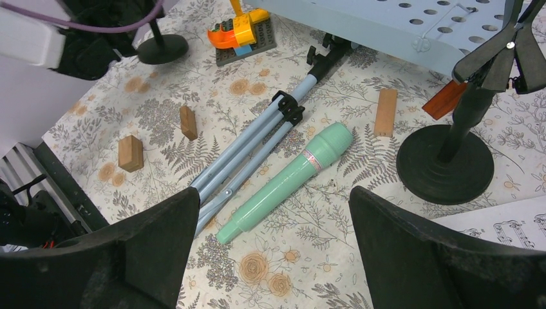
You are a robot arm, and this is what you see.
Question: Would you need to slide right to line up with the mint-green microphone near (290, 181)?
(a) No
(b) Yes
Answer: b

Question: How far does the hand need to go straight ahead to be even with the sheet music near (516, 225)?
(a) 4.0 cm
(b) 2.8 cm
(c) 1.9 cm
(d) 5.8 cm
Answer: d

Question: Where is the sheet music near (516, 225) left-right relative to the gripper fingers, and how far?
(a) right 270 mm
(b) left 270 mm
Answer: a

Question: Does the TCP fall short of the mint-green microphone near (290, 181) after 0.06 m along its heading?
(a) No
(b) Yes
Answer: b

